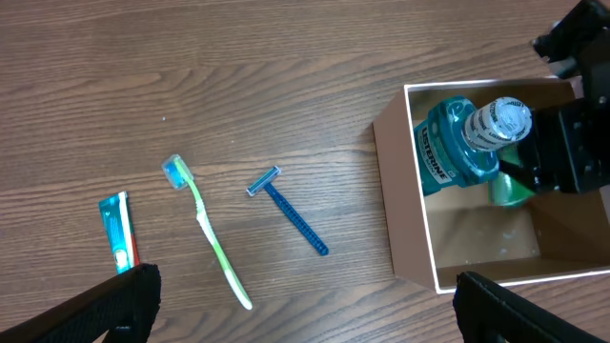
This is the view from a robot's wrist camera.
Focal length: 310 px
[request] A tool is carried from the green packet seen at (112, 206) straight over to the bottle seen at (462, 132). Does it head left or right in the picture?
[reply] Right.
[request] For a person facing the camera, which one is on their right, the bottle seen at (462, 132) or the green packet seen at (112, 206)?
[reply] The green packet.
